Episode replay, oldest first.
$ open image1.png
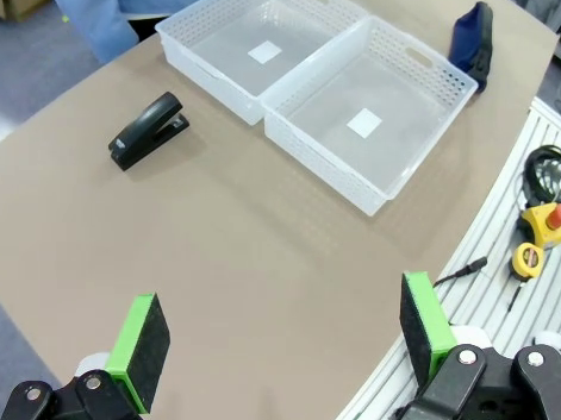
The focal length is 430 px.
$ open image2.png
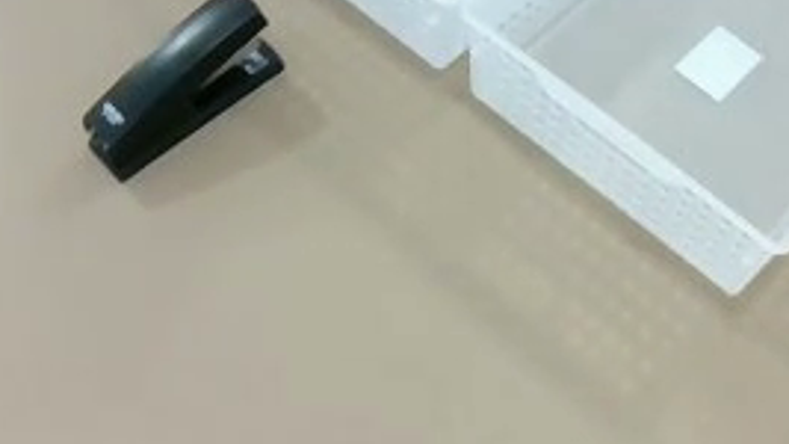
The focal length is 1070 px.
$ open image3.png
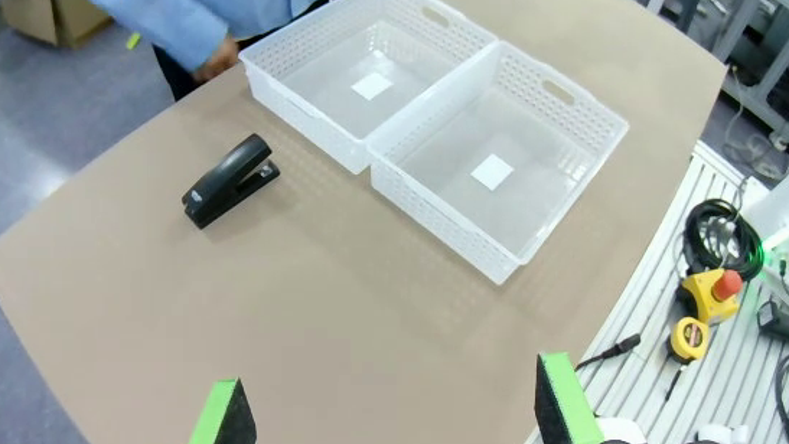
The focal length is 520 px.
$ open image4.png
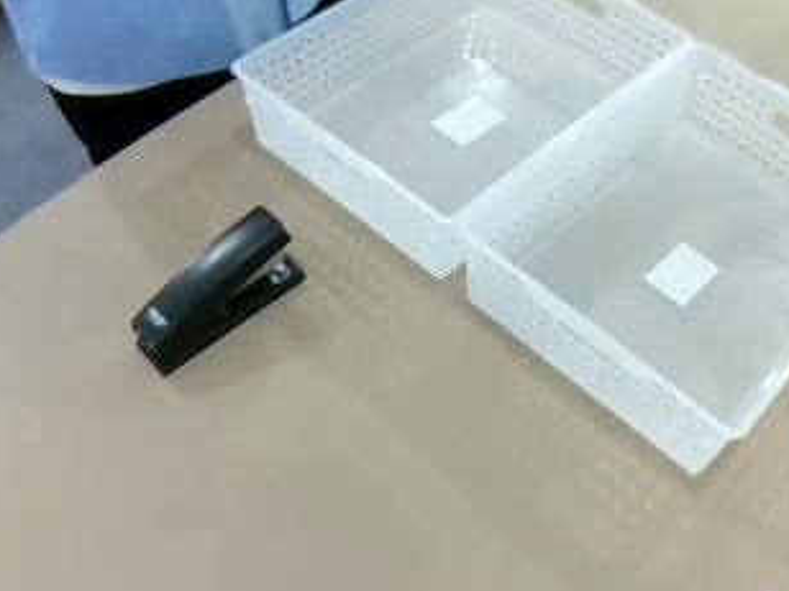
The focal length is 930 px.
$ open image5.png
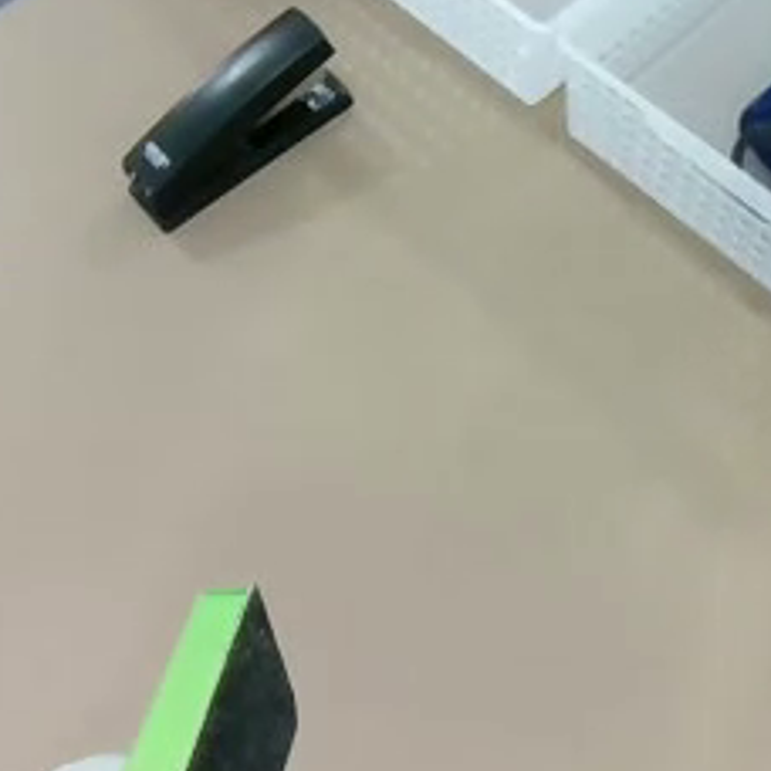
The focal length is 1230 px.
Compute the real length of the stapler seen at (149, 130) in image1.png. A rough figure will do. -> about 5 inches
